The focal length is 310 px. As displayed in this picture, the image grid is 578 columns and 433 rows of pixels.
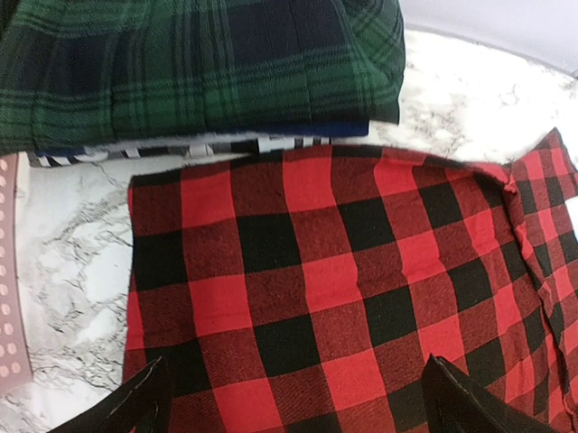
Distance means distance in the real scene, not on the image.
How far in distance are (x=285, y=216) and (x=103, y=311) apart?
0.15 metres

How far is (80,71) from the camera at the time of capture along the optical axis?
0.438 ft

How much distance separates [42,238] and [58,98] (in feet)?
0.40

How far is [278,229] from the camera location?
21.3 centimetres

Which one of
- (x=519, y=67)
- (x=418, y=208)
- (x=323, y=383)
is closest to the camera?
(x=323, y=383)

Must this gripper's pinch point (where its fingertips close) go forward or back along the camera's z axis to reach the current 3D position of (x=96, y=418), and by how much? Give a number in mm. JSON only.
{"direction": "back", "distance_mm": 39}

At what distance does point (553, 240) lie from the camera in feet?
0.86

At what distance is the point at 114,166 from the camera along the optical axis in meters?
0.21

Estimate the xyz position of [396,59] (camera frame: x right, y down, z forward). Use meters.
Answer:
(0.074, -0.118, 0.192)

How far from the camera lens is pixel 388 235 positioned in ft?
0.76

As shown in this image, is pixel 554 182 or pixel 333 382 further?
pixel 554 182

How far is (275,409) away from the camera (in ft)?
0.61

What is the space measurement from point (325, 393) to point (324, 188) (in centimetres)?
15.4

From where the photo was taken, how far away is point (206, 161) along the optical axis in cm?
22.6

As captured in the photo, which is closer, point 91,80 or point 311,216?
point 91,80

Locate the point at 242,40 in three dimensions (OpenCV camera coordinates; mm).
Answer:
(-29, -101, 147)

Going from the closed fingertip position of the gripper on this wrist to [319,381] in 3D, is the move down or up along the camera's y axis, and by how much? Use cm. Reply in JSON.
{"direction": "down", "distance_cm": 5.9}

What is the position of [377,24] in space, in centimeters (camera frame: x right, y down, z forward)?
(5.9, -14.1, 18.0)

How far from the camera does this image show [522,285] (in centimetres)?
24.3

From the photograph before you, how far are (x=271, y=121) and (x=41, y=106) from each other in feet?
0.47

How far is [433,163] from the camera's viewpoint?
24.0cm

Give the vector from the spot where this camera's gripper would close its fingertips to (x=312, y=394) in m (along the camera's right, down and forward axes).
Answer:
(0.011, 0.069, 0.100)

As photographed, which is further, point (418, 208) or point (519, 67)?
point (519, 67)

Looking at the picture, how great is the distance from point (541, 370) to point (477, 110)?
0.30 m

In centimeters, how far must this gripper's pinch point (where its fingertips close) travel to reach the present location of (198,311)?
11.8

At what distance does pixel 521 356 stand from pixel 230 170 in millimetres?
317

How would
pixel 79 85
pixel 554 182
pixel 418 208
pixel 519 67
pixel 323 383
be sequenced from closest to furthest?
pixel 79 85, pixel 323 383, pixel 418 208, pixel 554 182, pixel 519 67
